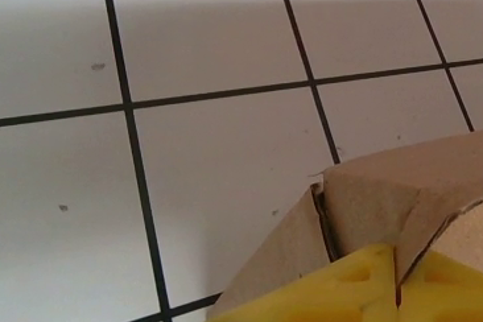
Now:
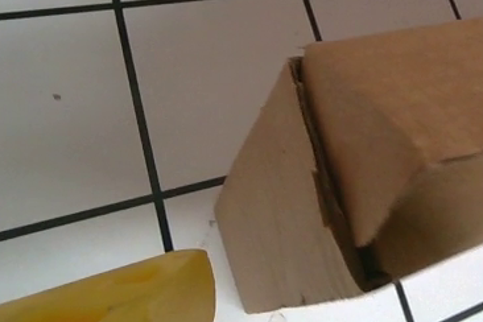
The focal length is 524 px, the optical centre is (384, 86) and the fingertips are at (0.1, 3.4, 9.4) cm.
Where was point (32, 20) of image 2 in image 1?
[39, 124]
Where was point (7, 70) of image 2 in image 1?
[12, 180]
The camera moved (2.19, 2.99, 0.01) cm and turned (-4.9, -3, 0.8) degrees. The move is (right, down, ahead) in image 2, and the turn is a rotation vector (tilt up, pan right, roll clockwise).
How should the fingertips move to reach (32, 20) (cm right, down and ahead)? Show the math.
Same point in image 1: (39, 124)
Lens distortion: small
Without the rotation = (39, 124) rotated by (4.9, 3, -0.8) degrees = (78, 83)
Disparity in y = 83 - 20 = 63 px
Pixels from centre = 83 - 86 = -3 px
Depth = (focal length * move down - pixels from centre * move ahead) / disparity = (524 * 2.99 - (-3) * 0.01) / 63 = (1566.76 - (-0.03)) / 63 = 1566.79 / 63 = 24.9 cm
Right of the camera: about -16.9 cm
Down from the camera: about -3.2 cm
From the fingertips = (right, down, depth) - fingertips = (-16.9, -3.2, 24.9) - (0.1, 3.4, 9.4) = (-17.0, -6.6, 15.5) cm
Between the fingers? no
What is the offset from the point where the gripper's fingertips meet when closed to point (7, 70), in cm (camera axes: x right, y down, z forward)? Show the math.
Same point in image 1: (12, 180)
Lens distortion: small
Without the rotation = (12, 180) rotated by (4.9, 3, -0.8) degrees = (57, 137)
Disparity in y = 137 - 70 = 67 px
Pixels from centre = 137 - 86 = 51 px
Depth = (focal length * move down - pixels from centre * move ahead) / disparity = (524 * 2.99 - 51 * 0.01) / 67 = (1566.76 - 0.51) / 67 = 1566.25 / 67 = 23.4 cm
Right of the camera: about -17.1 cm
Down from the camera: about -0.7 cm
From the fingertips = (right, down, depth) - fingertips = (-17.1, -0.7, 23.4) - (0.1, 3.4, 9.4) = (-17.2, -4.1, 14.0) cm
Between the fingers? no
